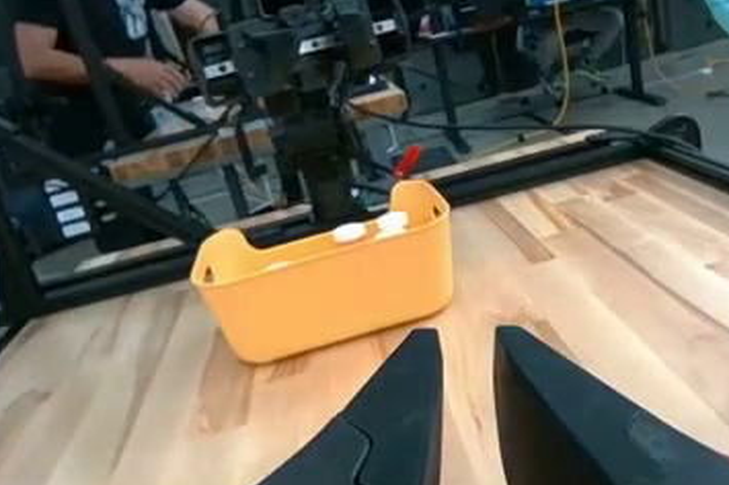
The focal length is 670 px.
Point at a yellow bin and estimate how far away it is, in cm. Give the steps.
Location: (311, 292)
Opposite edges: (209, 306), (450, 240)
Size in pixels = sqrt((450 - 209)^2 + (306 - 240)^2) = 250 px
Actual size ≈ 18.1 cm
Depth = focal length * actual size / size in pixels = 670 * 18.1 / 250 = 48.5 cm
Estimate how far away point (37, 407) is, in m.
0.53
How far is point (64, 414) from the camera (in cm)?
51.2
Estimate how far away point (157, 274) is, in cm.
73.9
